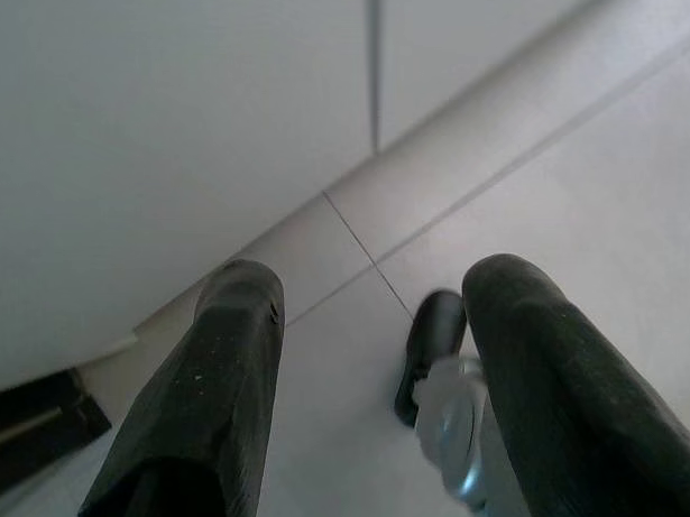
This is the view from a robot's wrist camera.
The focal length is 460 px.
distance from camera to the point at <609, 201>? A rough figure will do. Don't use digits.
Six hundred three millimetres.
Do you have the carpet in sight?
No.
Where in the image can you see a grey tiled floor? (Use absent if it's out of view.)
<567, 205>
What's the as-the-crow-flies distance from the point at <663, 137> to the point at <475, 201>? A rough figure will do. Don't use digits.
Two hundred sixty-one millimetres.
